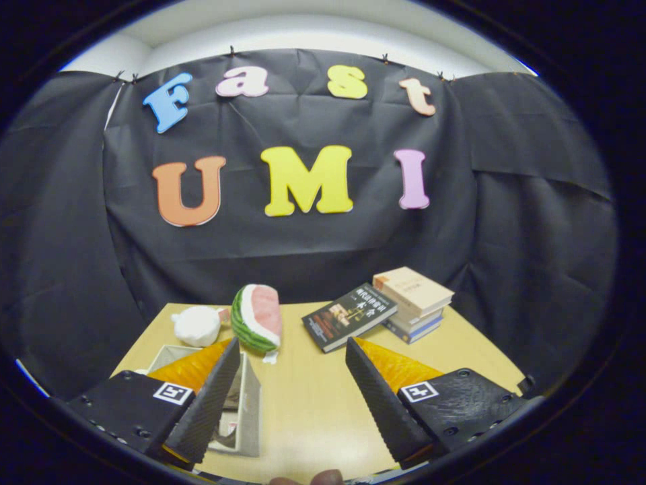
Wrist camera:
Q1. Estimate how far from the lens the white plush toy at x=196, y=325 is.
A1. 19.1 inches.

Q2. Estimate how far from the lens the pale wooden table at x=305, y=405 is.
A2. 13.5 inches.

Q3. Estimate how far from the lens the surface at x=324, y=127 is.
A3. 30.2 inches.

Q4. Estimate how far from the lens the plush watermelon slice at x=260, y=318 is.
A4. 20.7 inches.

